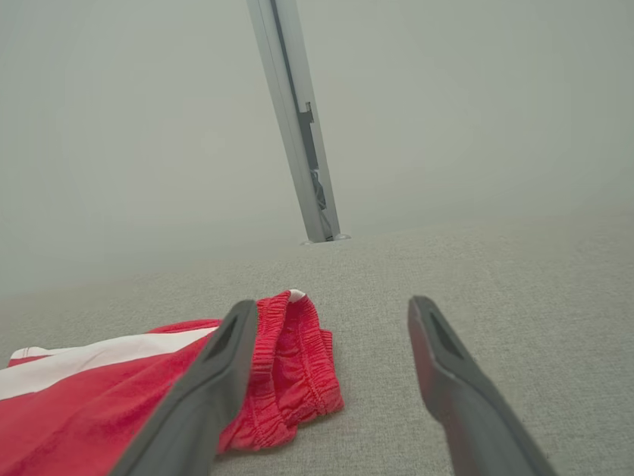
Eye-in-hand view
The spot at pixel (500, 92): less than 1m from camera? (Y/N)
Y
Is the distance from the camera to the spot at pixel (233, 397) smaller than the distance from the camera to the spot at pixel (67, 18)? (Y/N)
Y
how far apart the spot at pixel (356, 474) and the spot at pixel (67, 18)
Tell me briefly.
My estimate is 0.805m.
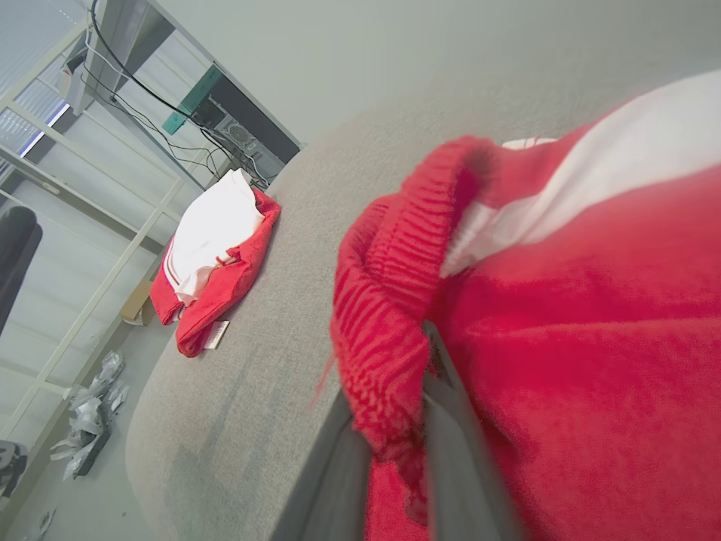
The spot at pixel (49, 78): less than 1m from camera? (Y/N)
N
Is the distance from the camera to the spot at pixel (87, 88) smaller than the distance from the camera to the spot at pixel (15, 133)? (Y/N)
Y
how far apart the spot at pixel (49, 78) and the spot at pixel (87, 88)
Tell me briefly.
My estimate is 1.156m.
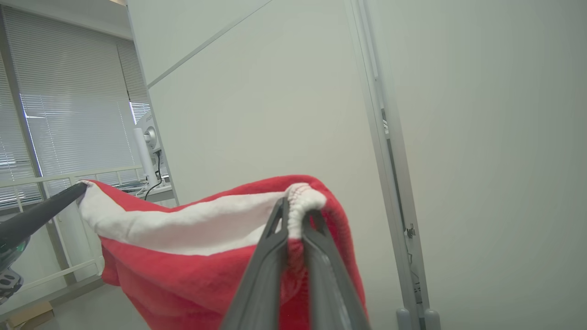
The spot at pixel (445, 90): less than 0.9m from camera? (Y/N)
Y
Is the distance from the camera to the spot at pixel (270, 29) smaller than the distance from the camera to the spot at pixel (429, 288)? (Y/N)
N
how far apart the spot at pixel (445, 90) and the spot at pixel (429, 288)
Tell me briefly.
My estimate is 0.503m.
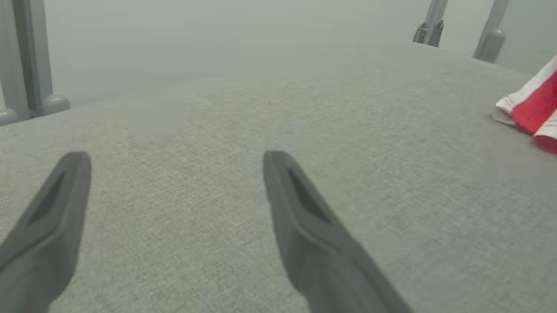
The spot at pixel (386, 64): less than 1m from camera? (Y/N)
Y
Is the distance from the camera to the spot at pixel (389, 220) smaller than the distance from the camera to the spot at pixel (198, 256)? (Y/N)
N
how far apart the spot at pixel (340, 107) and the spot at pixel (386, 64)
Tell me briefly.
My estimate is 0.163m.
